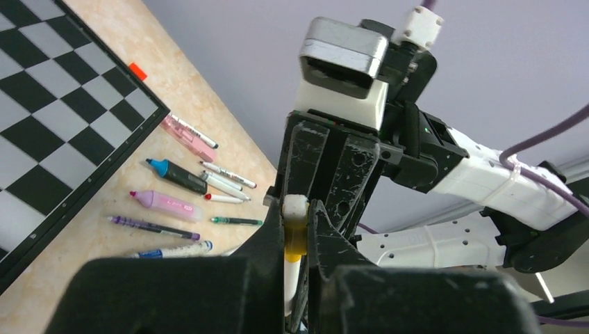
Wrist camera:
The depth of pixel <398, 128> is 269 mm.
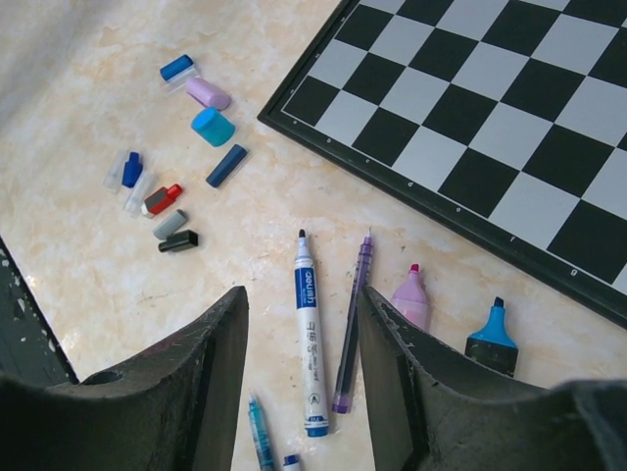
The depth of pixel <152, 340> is 343 mm.
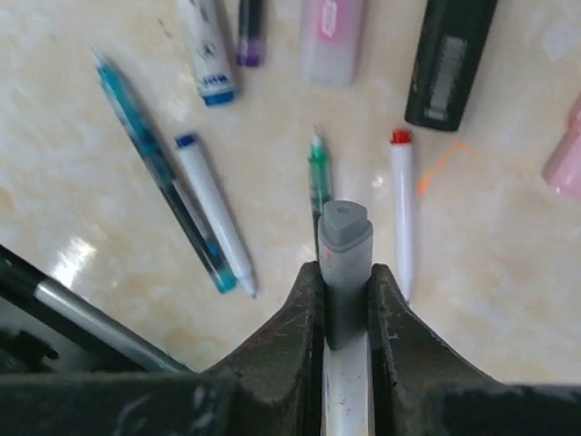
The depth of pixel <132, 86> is 236 mm.
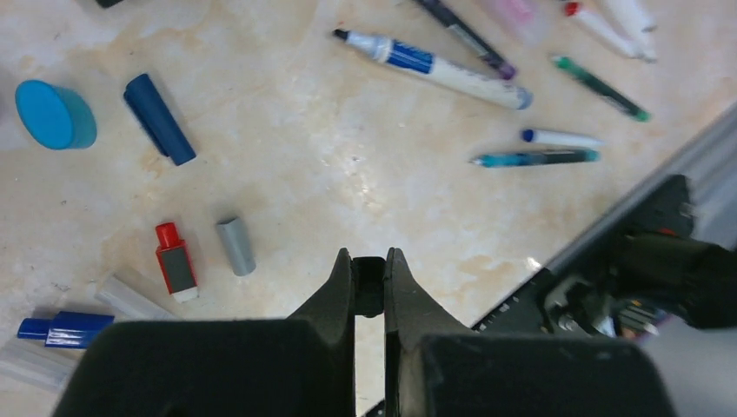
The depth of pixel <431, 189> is 248 mm.
